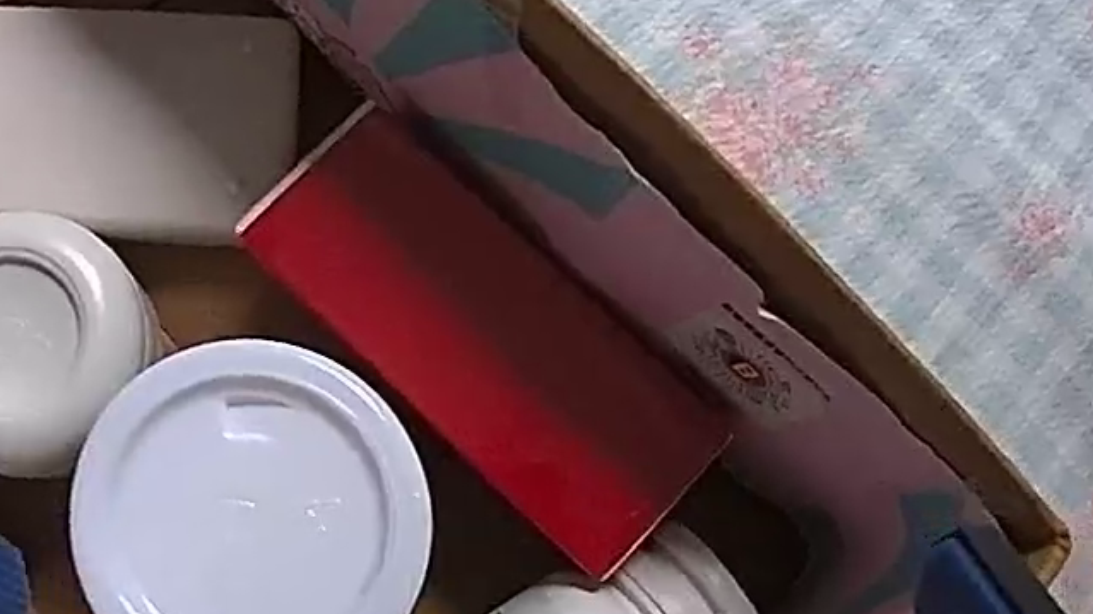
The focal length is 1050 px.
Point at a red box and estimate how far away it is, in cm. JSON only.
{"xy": [481, 354], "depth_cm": 20.7}
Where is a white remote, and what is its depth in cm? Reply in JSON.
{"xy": [19, 115], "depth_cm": 23.5}
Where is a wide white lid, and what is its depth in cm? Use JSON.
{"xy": [250, 525], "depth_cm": 18.5}
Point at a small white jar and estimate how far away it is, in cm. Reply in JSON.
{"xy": [19, 346], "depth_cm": 19.7}
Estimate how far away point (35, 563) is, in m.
0.23
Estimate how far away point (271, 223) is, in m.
0.21
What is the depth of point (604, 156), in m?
0.17
